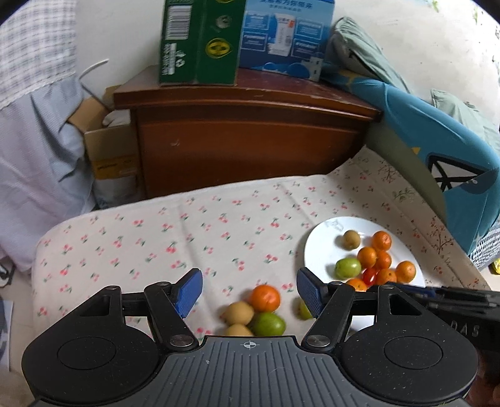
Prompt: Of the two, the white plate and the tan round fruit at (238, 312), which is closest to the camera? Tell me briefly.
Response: The tan round fruit is the nearer one.

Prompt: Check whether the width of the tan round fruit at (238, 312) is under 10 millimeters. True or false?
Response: false

